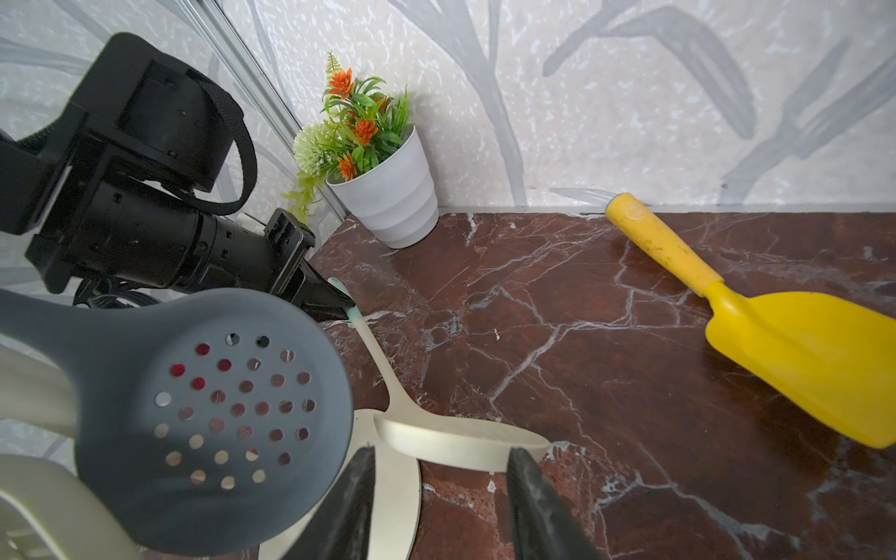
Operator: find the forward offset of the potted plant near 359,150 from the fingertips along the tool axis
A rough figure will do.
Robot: 30 centimetres
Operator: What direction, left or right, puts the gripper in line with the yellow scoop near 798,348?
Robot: right
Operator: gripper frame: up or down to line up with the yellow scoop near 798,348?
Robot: down
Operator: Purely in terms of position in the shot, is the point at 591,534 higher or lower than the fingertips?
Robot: lower
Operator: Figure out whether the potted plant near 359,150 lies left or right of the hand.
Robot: left
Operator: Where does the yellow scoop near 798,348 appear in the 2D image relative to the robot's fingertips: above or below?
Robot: above
